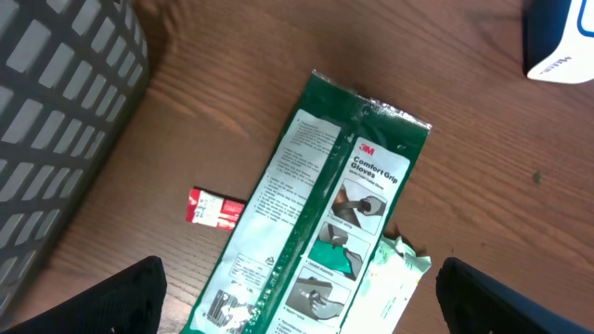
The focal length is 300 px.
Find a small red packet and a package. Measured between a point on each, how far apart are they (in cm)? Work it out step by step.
Small red packet: pixel (215, 209), depth ≈ 30.9 cm
Package: pixel (283, 283), depth ≈ 28.3 cm
Offset across the image ≈ 9.7 cm
Depth offset = 30.9 - 28.3 = 2.6 cm
Straight-line distance = √(offset across the image² + depth offset²) = √(9.7² + 2.6²) = 10.0 cm
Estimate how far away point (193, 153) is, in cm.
31.6
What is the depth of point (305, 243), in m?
0.29
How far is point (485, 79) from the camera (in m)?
0.37
